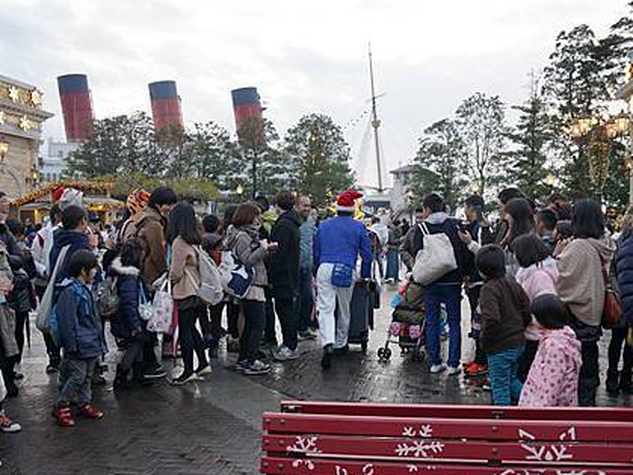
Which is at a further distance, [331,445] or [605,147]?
[605,147]

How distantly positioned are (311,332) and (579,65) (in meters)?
31.8

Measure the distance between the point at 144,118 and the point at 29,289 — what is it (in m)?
48.0

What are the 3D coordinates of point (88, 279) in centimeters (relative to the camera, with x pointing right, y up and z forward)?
(-213, -39, 611)

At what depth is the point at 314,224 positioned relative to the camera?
1059cm

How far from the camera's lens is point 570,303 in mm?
5085

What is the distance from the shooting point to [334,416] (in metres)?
2.60

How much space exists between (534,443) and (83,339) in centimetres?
456

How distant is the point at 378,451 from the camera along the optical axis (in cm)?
248

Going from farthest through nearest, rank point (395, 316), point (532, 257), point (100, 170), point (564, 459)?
point (100, 170)
point (395, 316)
point (532, 257)
point (564, 459)

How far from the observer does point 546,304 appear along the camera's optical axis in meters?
4.11

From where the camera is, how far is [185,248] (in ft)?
22.9

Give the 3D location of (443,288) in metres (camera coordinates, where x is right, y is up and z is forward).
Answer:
(1.47, -0.59, 7.40)

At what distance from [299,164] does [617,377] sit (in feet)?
132

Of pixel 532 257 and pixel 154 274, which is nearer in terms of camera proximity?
pixel 532 257

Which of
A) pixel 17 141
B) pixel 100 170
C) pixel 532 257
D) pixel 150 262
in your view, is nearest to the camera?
pixel 532 257

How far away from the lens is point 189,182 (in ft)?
143

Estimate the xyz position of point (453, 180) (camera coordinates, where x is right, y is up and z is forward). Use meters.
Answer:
(8.78, 3.61, 40.85)

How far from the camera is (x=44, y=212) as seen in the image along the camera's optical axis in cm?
2907

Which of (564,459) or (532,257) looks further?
(532,257)

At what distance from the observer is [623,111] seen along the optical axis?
30.4m

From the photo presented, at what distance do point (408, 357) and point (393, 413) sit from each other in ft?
19.5

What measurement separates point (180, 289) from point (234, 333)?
8.78ft
